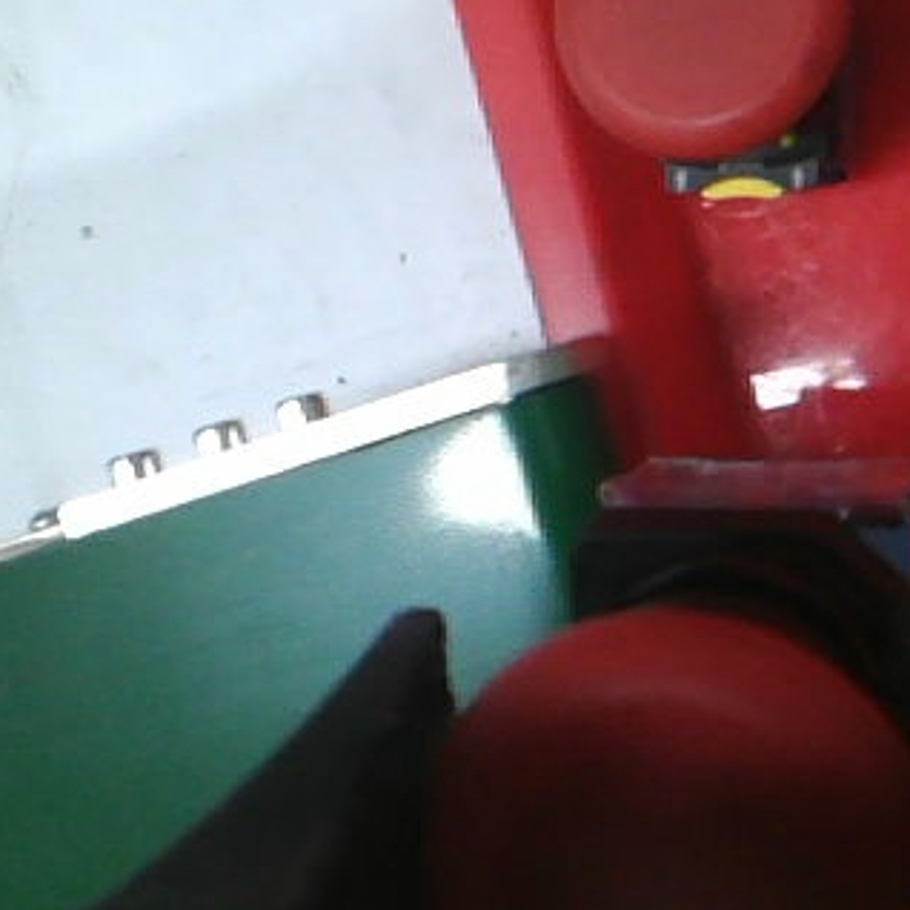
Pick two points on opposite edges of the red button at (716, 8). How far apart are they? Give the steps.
Physical size ≈ 3.8 cm
Opposite edges: (556, 8), (848, 8)
Size in pixels = 848 − 556 = 292 px
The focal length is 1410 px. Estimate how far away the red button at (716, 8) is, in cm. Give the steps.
Distance from the camera = focal length × physical size / size in pixels = 1410 × 3.8 / 292 = 18.3 cm
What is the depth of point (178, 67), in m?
0.277
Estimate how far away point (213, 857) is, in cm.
7.8
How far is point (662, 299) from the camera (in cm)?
23.7
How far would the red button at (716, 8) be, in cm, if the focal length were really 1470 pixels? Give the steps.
Distance from the camera = focal length × physical size / size in pixels = 1470 × 3.8 / 292 = 19.1 cm
